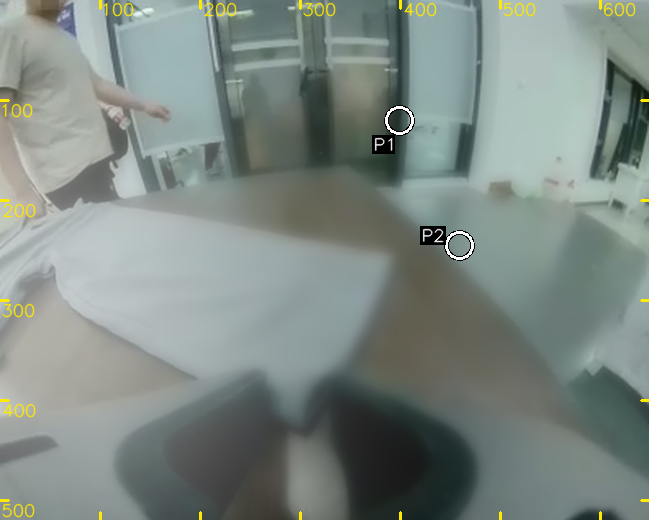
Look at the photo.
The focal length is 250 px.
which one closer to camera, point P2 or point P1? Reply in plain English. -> Of point P2 and point P1, nearest the camera position is point P2.
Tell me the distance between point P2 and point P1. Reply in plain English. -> The distance from point P2 to point P1 is 1.34 m.
